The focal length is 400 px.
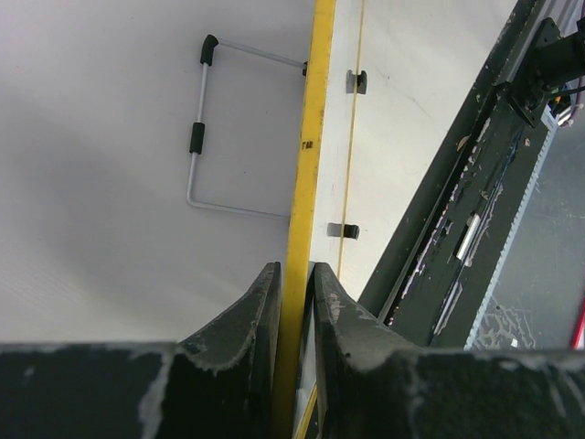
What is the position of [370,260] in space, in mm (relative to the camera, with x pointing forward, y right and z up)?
(419, 83, -43)

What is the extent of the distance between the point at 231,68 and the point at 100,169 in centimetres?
15.0

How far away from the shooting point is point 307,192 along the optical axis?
0.358ft

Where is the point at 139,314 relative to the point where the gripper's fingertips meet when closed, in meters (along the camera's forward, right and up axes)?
(0.161, -0.121, -0.055)

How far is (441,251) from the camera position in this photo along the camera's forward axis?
0.467m

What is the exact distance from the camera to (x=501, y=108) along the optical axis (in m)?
0.549

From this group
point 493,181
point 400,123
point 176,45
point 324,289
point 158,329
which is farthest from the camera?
point 493,181

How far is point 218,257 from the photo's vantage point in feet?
1.129

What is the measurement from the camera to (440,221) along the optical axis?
47.2 cm

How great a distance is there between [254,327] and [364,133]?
0.376 m

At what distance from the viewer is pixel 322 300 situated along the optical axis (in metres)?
0.102

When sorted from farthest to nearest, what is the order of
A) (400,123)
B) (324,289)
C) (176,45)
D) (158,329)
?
(400,123) > (176,45) > (158,329) > (324,289)

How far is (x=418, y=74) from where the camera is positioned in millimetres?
481

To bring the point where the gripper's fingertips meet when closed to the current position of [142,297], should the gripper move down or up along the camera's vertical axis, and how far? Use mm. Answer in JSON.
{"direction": "down", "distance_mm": 42}

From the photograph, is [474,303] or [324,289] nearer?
[324,289]

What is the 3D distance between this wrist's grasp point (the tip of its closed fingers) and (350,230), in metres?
0.254

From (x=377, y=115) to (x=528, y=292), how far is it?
33.2 cm

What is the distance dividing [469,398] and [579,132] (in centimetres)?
78.8

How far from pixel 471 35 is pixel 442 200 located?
24.7cm

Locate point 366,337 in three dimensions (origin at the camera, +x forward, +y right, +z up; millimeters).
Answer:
(79, 15, -24)

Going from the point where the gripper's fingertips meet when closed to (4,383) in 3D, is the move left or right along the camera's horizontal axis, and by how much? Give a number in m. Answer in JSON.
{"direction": "left", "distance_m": 0.026}

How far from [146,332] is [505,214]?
469 millimetres

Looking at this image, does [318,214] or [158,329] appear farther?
[158,329]

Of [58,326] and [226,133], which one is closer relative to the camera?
[58,326]

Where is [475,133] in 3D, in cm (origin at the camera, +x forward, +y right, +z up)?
(52.8, 24.9, 11.6)

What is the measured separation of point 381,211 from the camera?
43.3cm

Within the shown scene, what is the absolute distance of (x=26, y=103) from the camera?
0.289m
